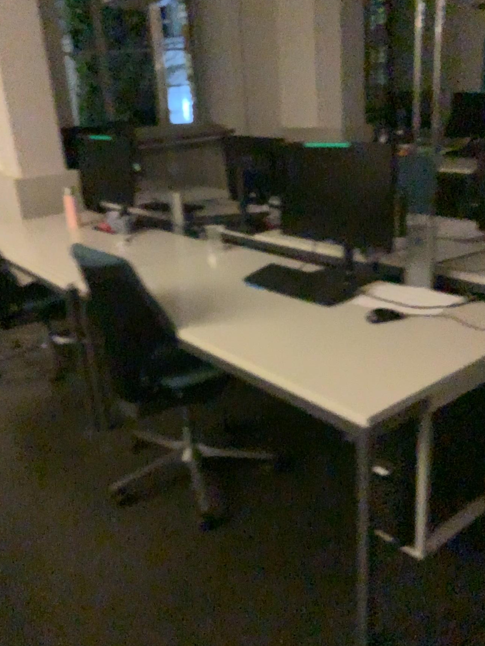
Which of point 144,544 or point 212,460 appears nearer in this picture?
point 144,544

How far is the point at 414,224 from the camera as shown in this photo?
2779 mm

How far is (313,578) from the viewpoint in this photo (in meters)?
1.89

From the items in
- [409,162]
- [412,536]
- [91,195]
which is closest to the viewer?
[412,536]

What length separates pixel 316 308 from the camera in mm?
2048

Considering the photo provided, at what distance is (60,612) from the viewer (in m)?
1.84

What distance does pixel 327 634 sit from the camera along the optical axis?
1692 mm

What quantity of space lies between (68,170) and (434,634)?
372 cm

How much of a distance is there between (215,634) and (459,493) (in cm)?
84

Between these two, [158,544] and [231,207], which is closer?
[158,544]

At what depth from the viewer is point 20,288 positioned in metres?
3.44

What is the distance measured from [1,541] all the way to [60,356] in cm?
151

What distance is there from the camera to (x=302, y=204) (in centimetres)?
231

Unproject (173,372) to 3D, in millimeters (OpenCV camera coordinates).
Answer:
(-260, 187, 2264)

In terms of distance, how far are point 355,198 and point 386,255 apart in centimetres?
22

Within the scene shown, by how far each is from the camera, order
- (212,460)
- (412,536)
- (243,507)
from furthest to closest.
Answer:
1. (212,460)
2. (243,507)
3. (412,536)

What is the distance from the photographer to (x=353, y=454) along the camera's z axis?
7.16 feet

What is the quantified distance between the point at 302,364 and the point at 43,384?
2.05m

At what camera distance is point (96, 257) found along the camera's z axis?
1902mm

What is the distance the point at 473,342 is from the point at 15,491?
1826mm

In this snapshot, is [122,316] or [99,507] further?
[99,507]

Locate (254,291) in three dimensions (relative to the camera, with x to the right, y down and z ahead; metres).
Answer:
(0.04, -0.12, 2.24)

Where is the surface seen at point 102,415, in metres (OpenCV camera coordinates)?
(-0.66, 0.43, 2.85)
